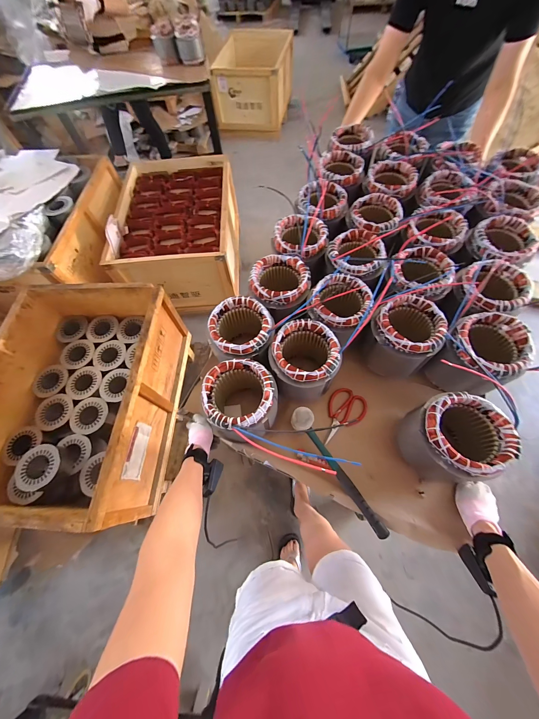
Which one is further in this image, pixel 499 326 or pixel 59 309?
pixel 59 309

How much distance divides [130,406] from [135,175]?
57.92 inches

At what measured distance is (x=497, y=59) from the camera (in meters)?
0.779

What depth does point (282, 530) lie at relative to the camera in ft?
3.839

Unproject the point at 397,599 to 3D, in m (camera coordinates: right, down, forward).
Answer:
(0.555, 1.039, 1.130)

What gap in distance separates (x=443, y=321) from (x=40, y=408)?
1.396m

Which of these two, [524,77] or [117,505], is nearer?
[117,505]

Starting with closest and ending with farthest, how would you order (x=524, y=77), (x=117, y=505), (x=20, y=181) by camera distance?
(x=117, y=505), (x=20, y=181), (x=524, y=77)

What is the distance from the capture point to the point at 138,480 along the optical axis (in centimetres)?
95.6

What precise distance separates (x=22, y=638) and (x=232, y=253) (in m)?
1.989

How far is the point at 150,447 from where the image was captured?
3.426 feet

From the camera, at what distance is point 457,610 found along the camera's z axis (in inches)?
40.56

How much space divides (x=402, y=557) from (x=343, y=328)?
46.53 inches

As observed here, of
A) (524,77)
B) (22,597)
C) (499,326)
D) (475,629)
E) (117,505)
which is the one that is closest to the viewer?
(499,326)

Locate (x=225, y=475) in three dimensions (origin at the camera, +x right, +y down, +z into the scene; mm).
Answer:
(-213, 560, 1257)

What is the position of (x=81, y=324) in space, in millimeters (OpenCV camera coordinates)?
(-880, -164, 1224)

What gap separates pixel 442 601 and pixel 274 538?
28.58 inches

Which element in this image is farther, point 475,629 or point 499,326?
point 475,629

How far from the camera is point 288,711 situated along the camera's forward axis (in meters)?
0.190

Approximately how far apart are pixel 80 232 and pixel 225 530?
5.170 ft

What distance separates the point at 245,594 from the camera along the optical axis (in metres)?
0.579

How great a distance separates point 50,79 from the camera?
1.490 meters

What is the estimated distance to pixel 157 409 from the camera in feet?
3.558
